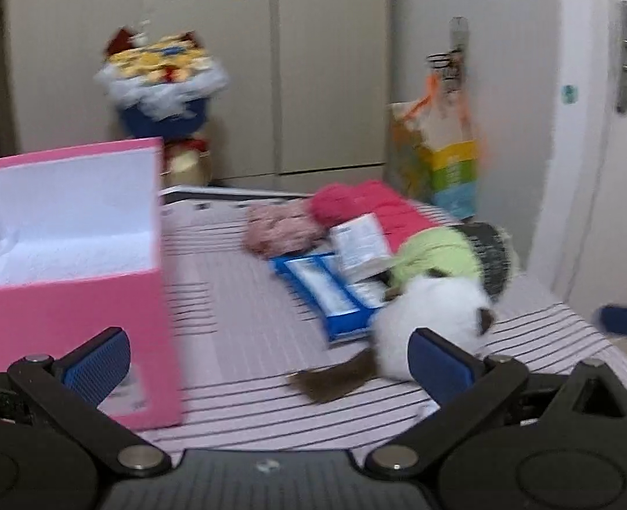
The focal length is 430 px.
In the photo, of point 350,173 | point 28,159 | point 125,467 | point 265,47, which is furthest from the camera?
point 350,173

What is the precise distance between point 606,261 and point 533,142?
1.172 feet

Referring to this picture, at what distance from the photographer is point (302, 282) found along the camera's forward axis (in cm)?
37.4

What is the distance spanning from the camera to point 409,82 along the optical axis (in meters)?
1.15

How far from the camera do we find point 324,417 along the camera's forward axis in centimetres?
26.3

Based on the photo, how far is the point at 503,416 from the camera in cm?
8.1

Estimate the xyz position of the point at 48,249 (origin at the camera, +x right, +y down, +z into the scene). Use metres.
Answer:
(-0.292, -0.003, 0.417)

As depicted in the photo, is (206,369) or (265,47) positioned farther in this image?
(265,47)

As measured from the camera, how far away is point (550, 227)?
29.72 inches

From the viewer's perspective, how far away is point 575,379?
0.266 feet

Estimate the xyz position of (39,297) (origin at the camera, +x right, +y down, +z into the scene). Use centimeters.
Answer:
(-12.8, 2.2, 17.4)

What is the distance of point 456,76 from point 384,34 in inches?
14.59

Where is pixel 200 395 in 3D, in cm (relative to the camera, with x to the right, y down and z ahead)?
(-7.4, 9.5, 27.3)

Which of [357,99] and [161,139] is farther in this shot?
[357,99]

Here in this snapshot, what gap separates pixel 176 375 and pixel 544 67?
2.518ft

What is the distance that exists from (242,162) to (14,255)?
0.83 m

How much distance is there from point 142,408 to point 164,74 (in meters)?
0.72

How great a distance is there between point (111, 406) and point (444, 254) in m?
0.27

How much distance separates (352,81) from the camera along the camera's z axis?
1.18 meters

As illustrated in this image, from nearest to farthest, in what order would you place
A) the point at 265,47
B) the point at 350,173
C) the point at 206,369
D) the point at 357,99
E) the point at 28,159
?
the point at 206,369
the point at 28,159
the point at 265,47
the point at 357,99
the point at 350,173

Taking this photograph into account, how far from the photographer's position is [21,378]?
0.07 metres

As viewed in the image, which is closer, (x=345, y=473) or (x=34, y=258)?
(x=345, y=473)

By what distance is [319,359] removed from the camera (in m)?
0.32
